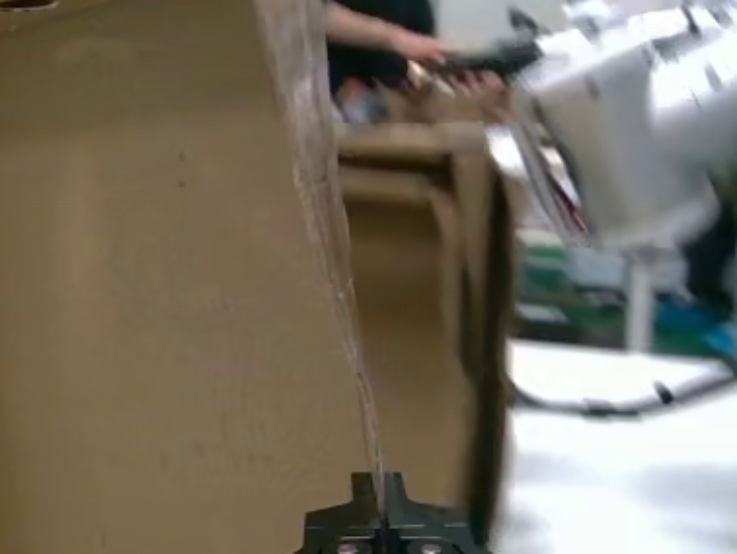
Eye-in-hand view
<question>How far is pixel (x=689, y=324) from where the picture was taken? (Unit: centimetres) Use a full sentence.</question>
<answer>The estimated depth of pixel (x=689, y=324) from the camera is 211.3 cm.</answer>
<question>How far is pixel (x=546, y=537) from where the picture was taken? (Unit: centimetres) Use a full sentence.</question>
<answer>The estimated depth of pixel (x=546, y=537) from the camera is 48.2 cm.</answer>
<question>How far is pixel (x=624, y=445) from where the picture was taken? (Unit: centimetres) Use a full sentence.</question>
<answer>The estimated depth of pixel (x=624, y=445) from the camera is 59.8 cm.</answer>
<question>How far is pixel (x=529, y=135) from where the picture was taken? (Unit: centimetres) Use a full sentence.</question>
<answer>The estimated depth of pixel (x=529, y=135) from the camera is 46.0 cm.</answer>
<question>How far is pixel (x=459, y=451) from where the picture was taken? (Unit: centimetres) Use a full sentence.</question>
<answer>The estimated depth of pixel (x=459, y=451) from the camera is 32.5 cm.</answer>
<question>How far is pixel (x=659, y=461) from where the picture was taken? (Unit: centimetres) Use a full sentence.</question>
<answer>The estimated depth of pixel (x=659, y=461) from the camera is 57.2 cm.</answer>
